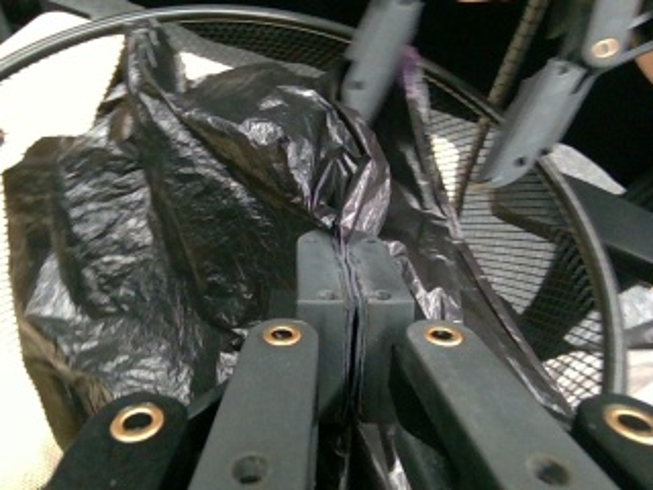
The distance from the camera to the spot at pixel column 631, row 272 is 47.3 centimetres.
The distance from the camera to the spot at pixel column 294, row 176 is 13.3 centimetres.
The distance from the camera to the spot at pixel column 411, row 413 is 7.7 centimetres.
The distance from the camera to the spot at pixel column 649, row 250 is 46.8 centimetres.
The distance from the camera to the spot at pixel column 9, row 397 is 33.1 centimetres.
The distance from the camera to the spot at pixel column 572, row 90 is 14.0 centimetres.
The spot at pixel column 321, row 292 appears at a camera distance of 8.9 centimetres.
The spot at pixel column 411, row 413 lies at a distance from the spot at pixel column 631, row 272 of about 49.6 centimetres.
